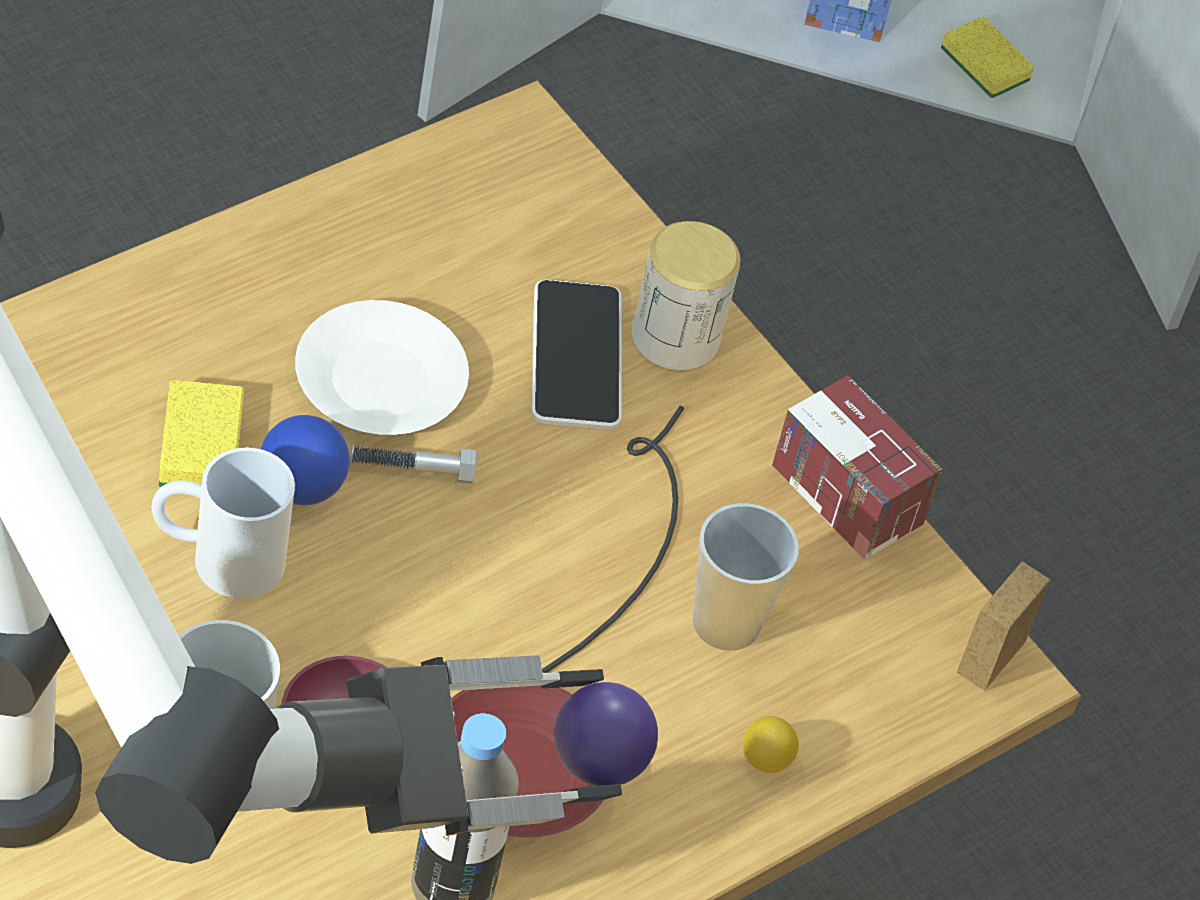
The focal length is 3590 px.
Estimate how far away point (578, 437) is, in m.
2.909
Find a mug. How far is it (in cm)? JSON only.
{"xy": [237, 521], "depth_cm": 268.8}
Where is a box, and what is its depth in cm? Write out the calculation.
Position in the image: (856, 467)
Opposite edges: (795, 406), (916, 527)
Span in the image = √((916 - 795)² + (527 - 406)²) = 171 px
Actual span ≈ 13.9 cm
Depth = focal length × actual span / span in the image = 3590 × 13.9 / 171 = 291.8 cm
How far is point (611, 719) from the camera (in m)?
2.251
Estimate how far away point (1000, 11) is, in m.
4.463
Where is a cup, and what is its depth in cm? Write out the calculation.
Position in the image: (740, 573)
Opposite edges: (701, 638), (766, 508)
Span in the image = √((766 - 701)² + (638 - 508)²) = 145 px
Actual span ≈ 11.7 cm
Depth = focal length × actual span / span in the image = 3590 × 11.7 / 145 = 289.7 cm
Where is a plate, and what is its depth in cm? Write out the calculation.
Position in the image: (382, 367)
Opposite edges: (296, 355), (467, 379)
Span in the image = √((467 - 296)² + (379 - 355)²) = 173 px
Actual span ≈ 13.9 cm
Depth = focal length × actual span / span in the image = 3590 × 13.9 / 173 = 288.4 cm
